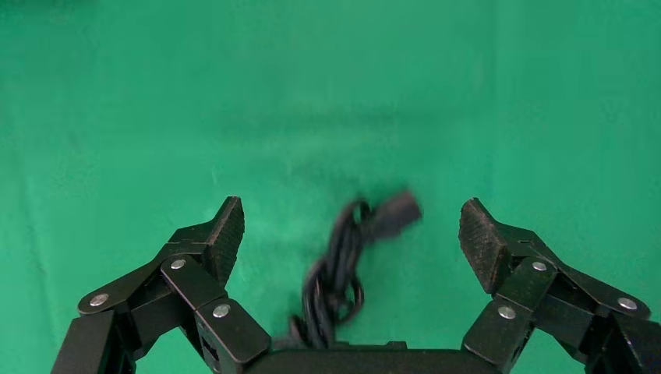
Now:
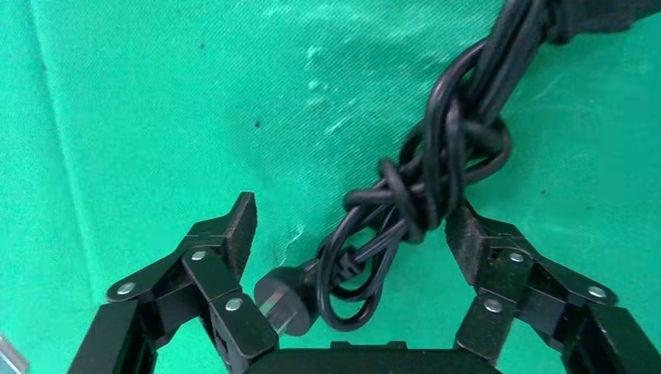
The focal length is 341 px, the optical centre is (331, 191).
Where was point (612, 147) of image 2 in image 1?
[438, 306]
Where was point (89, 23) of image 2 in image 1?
[104, 256]
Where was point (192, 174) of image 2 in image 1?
[176, 348]
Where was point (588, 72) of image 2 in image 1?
[413, 268]
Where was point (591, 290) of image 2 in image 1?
on the gripper
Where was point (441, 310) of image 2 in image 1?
out of view
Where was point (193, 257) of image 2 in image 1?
on the gripper
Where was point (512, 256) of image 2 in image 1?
on the gripper
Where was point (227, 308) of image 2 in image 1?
on the gripper
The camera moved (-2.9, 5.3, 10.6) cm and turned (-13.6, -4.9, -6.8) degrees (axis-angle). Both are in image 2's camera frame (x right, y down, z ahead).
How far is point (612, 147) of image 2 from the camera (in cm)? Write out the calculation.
In image 1: (438, 306)
Lens distortion: small
Corrected for the turn = (438, 306) rotated by (13.6, 4.9, 6.8) degrees = (455, 236)
Parallax in x = 455 - 612 = -157 px
Pixels from centre = 455 - 331 = 124 px
Depth = (focal length * move right - pixels from centre * move ahead) / parallax = (341 * (-2.9) - 124 * 10.6) / (-157) = (-988.9 - 1314.4) / (-157) = -2303.3 / (-157) = 14.7 cm
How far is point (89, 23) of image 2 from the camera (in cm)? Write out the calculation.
In image 1: (104, 256)
Lens distortion: small
Corrected for the turn = (104, 256) rotated by (13.6, 4.9, 6.8) degrees = (144, 149)
Parallax in y = 149 - 23 = 126 px
Pixels from centre = 149 - 191 = -42 px
Depth = (focal length * move down - pixels from centre * move ahead) / parallax = (341 * 5.3 - (-42) * 10.6) / 126 = (1807.3 - (-445.2)) / 126 = 2252.5 / 126 = 17.9 cm
